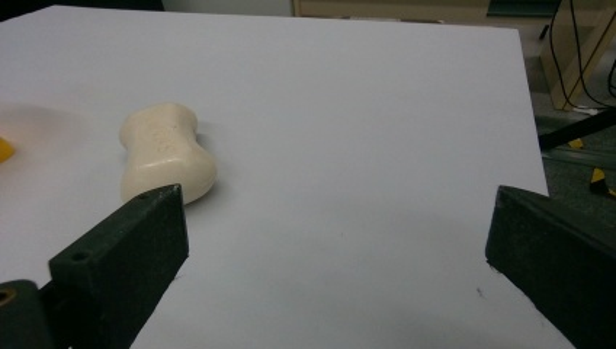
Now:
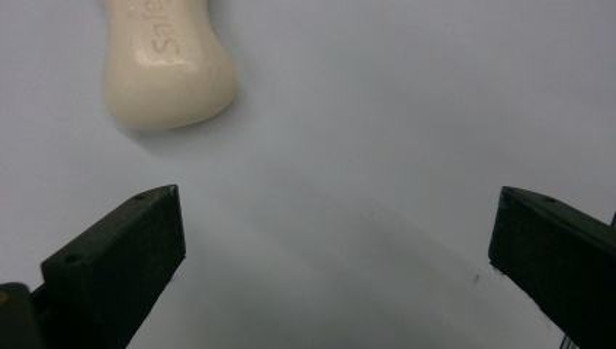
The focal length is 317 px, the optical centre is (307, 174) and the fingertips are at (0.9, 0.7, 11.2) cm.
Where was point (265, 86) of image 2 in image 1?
[241, 177]
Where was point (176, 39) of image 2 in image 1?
[173, 145]
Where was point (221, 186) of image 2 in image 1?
[211, 245]
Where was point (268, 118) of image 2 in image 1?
[245, 194]
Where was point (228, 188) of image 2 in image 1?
[217, 244]
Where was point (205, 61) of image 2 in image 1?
[192, 153]
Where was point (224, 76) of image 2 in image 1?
[206, 161]
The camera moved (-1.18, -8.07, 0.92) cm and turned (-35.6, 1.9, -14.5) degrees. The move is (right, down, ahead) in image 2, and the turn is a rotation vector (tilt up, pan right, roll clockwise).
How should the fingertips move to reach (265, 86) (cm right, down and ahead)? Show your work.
In image 1: (241, 177)
Lens distortion: small
With the camera's turn undone = (241, 177) rotated by (35.6, -1.9, 14.5) degrees = (244, -72)
Parallax in y = -72 − 86 = -158 px
Pixels from centre = -72 − 174 = -246 px
Depth = (focal length × move down − pixels from centre × move ahead) ÷ parallax = (317 × (-8.07) − (-246) × 0.92) ÷ (-158) = (-2558.19 − (-226.32)) ÷ (-158) = -2331.87 ÷ (-158) = 14.8 cm
Right of the camera = (x − centre x) × depth ÷ focal length = (265 − 307) × 14.8 ÷ 317 = -2.0 cm
Down from the camera = (y − centre y) × depth ÷ focal length = (86 − 174) × 14.8 ÷ 317 = -4.1 cm
Offset = (right, down, depth) − fingertips = (-2.0, -4.1, 14.8) − (0.9, 0.7, 11.2) = (-2.9, -4.8, 3.6) cm
If I closed now, would that point be between the fingertips? no
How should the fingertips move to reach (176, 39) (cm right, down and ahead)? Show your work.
In image 1: (173, 145)
Lens distortion: small
With the camera's turn undone = (173, 145) rotated by (35.6, -1.9, 14.5) degrees = (156, -156)
Parallax in y = -156 − 39 = -195 px
Pixels from centre = -156 − 174 = -330 px
Depth = (focal length × move down − pixels from centre × move ahead) ÷ parallax = (317 × (-8.07) − (-330) × 0.92) ÷ (-195) = (-2558.19 − (-303.6)) ÷ (-195) = -2254.59 ÷ (-195) = 11.6 cm
Right of the camera = (x − centre x) × depth ÷ focal length = (176 − 307) × 11.6 ÷ 317 = -4.8 cm
Down from the camera = (y − centre y) × depth ÷ focal length = (39 − 174) × 11.6 ÷ 317 = -4.9 cm
Offset = (right, down, depth) − fingertips = (-4.8, -4.9, 11.6) − (0.9, 0.7, 11.2) = (-5.7, -5.6, 0.4) cm
If I closed now, would that point be between the fingertips? no
